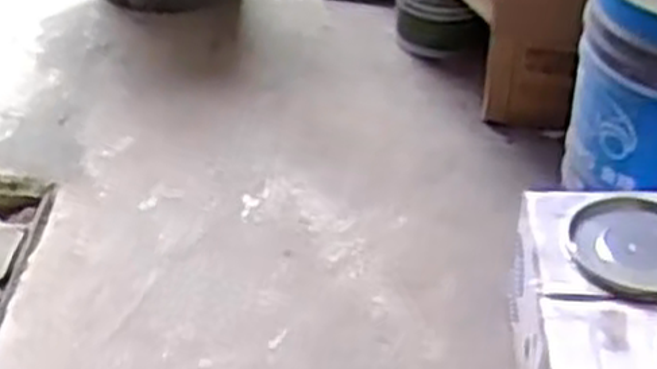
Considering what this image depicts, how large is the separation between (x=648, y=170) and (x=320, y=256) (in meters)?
0.41

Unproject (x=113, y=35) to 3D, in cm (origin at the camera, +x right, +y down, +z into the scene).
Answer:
(-38.7, -26.9, 183.6)

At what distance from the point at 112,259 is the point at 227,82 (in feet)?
1.50

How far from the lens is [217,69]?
1.69 m

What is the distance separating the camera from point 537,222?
1122 millimetres

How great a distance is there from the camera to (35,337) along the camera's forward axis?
122.0 centimetres

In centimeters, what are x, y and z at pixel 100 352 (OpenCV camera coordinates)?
(-26.0, 19.1, 116.9)

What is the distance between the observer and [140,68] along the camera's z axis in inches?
71.10

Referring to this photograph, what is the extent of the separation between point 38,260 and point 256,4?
750 millimetres

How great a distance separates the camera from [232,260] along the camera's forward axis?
4.316 feet

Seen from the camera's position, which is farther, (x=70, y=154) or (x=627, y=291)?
(x=70, y=154)

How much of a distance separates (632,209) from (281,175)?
0.48 m

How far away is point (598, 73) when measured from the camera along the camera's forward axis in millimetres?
1237

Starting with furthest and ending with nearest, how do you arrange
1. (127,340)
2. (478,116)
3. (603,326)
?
(478,116), (127,340), (603,326)

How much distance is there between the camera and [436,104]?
1.67 metres

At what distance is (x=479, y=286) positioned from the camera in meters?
1.29

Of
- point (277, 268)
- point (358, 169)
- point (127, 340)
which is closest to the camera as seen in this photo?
point (127, 340)

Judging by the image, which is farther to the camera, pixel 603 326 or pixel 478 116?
pixel 478 116

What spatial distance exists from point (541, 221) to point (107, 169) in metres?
0.64

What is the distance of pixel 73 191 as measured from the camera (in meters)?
1.44

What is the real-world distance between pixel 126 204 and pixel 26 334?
0.831ft

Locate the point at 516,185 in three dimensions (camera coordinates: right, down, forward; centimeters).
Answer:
(27.3, 0.1, 152.7)

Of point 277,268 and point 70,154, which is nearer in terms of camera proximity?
point 277,268
